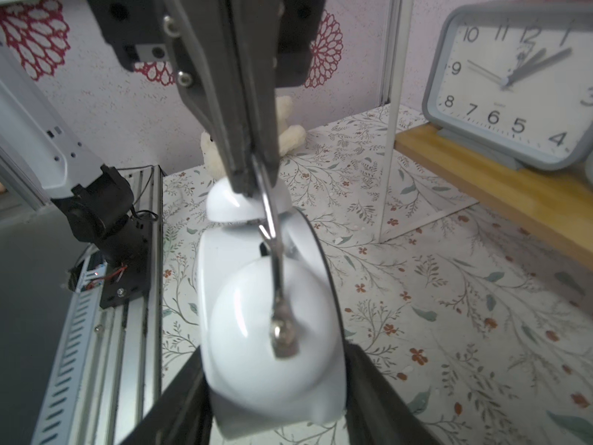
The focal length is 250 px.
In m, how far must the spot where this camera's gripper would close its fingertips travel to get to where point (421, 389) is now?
0.238

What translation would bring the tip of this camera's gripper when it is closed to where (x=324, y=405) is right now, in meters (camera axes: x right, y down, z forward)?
(0.015, 0.003, -0.019)

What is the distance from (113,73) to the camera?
20.59 inches

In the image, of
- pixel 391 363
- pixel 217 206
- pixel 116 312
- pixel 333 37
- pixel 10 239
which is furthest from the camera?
pixel 333 37

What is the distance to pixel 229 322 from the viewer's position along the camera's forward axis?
67 mm

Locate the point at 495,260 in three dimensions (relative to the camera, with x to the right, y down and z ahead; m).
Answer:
(0.269, 0.048, 0.359)

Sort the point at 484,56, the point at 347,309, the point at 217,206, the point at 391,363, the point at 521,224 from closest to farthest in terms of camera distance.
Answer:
1. the point at 217,206
2. the point at 521,224
3. the point at 484,56
4. the point at 391,363
5. the point at 347,309

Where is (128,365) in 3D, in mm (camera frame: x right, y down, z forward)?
(-210, 167, 299)

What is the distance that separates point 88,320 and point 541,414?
1.758 ft

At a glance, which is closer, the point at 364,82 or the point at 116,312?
the point at 116,312

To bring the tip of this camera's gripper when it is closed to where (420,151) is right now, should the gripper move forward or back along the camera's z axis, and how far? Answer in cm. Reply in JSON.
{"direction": "forward", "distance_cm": 17.2}

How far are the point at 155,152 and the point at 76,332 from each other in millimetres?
458

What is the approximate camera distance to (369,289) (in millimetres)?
347

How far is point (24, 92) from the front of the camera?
0.820ft

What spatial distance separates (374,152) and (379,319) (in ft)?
1.276

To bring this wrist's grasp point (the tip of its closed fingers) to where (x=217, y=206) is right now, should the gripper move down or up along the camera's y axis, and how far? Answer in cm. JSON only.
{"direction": "up", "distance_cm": 5.5}

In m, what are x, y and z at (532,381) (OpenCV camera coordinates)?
(0.228, 0.144, 0.262)

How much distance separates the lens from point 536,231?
0.189 meters

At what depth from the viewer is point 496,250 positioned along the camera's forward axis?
371 mm

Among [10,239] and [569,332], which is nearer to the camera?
[569,332]

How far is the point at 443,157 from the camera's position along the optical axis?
0.839ft

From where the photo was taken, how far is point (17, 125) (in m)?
0.252

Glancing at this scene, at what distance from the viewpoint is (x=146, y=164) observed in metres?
0.657

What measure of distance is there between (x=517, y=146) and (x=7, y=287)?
74.7 centimetres

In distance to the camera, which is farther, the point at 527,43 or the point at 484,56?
the point at 484,56

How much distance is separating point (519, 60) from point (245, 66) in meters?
0.250

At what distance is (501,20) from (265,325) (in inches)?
11.58
